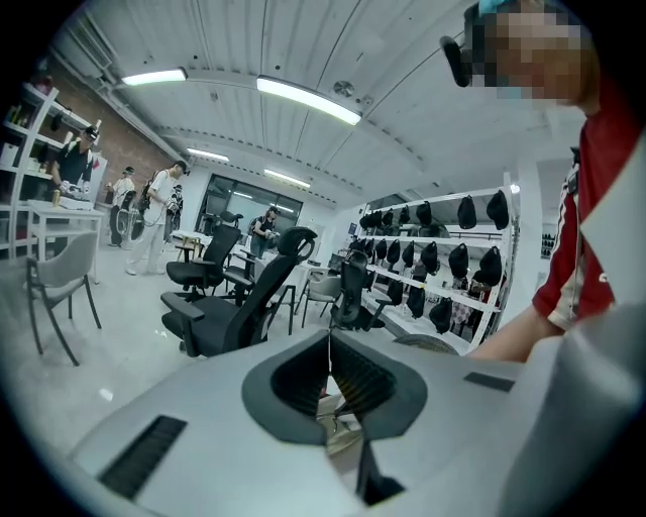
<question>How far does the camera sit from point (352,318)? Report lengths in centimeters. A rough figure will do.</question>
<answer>148</answer>
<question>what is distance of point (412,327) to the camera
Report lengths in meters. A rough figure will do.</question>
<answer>1.21</answer>
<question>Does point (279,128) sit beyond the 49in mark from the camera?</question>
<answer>Yes</answer>
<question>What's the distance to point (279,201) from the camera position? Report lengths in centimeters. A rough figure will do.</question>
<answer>473</answer>
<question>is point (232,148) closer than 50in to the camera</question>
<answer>No</answer>
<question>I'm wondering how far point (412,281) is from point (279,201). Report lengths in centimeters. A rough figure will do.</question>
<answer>462</answer>
